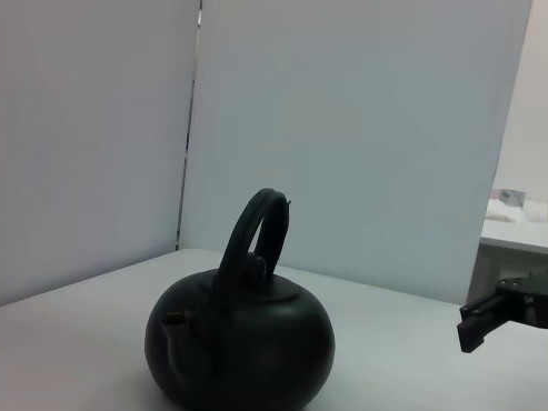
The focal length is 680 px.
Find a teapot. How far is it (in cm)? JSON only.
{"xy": [241, 344], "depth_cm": 42.3}
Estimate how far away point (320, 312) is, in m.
0.472
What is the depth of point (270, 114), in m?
0.870
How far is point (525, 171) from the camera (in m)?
2.005
